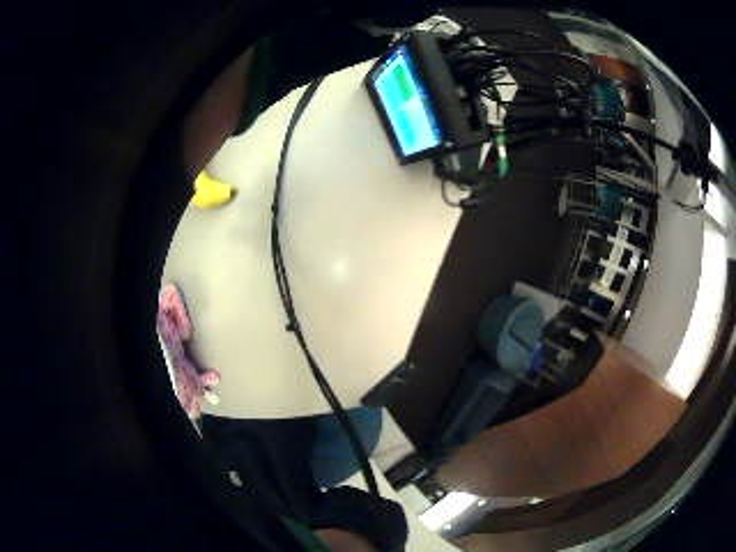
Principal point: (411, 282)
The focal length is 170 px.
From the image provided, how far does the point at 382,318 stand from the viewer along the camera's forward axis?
0.897ft

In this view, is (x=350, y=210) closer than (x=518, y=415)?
Yes

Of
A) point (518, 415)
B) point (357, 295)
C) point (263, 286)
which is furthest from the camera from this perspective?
point (518, 415)

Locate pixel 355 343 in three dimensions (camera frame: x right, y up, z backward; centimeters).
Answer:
(-9.1, -10.0, -26.5)

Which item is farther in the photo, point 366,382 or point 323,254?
point 366,382

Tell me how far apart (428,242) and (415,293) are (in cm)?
8.5

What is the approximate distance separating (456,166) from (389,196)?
0.109m

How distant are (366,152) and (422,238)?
5.50 inches

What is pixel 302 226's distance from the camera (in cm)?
17.0

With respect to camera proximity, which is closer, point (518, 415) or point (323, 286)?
point (323, 286)

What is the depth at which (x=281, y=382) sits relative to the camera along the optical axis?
8.58 inches

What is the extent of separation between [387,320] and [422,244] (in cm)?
13.3

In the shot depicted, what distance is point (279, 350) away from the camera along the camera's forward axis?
0.202 meters

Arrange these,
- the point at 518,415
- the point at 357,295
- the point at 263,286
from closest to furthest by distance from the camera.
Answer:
the point at 263,286 → the point at 357,295 → the point at 518,415

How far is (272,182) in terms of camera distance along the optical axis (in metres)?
0.133

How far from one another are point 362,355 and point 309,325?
10.8 cm

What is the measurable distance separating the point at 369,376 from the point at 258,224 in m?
0.307

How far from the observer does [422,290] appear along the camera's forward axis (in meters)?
0.293

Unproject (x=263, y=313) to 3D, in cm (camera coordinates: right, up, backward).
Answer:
(-18.9, -4.1, -17.5)

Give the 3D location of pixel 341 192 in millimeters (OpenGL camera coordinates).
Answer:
(-81, 104, -178)

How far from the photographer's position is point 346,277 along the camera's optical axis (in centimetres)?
21.9

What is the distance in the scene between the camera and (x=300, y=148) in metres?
0.134

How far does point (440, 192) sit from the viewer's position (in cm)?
24.3
